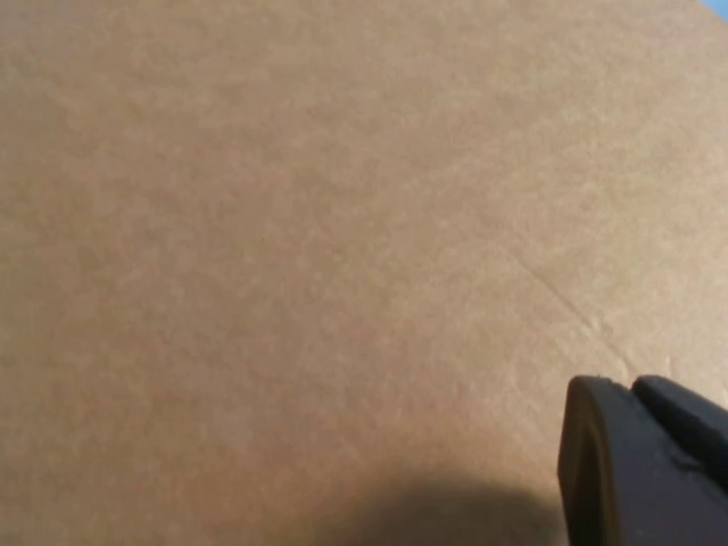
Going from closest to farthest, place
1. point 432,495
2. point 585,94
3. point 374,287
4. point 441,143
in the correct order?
point 432,495, point 374,287, point 441,143, point 585,94

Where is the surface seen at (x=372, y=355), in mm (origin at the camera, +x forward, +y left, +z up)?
(133, -3, -14)

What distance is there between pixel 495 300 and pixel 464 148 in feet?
0.153

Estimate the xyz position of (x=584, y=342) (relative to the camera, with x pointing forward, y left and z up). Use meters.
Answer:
(0.148, -0.049, -0.013)

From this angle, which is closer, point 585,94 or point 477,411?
point 477,411

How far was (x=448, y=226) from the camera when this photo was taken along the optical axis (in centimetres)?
15.9

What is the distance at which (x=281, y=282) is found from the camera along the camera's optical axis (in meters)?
0.138

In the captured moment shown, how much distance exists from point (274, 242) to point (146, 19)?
0.074m

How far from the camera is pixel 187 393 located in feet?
0.394

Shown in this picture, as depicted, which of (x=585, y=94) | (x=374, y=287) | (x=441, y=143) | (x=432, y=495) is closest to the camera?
(x=432, y=495)

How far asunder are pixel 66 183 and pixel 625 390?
0.366 ft

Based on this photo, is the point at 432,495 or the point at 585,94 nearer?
the point at 432,495

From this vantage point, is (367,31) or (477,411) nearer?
(477,411)

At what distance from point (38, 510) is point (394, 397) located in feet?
0.202

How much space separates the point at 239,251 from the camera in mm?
140

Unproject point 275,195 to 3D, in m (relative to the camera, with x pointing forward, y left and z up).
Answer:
(0.151, 0.018, 0.019)

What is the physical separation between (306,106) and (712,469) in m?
0.121

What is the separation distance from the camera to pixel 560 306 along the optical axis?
15.3 cm

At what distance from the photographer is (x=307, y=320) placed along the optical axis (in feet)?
0.441

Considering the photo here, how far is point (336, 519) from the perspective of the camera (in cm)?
11.4

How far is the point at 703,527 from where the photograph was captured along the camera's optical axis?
0.074 m

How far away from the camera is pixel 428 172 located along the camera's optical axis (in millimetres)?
167

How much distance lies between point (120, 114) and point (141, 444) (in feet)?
0.254
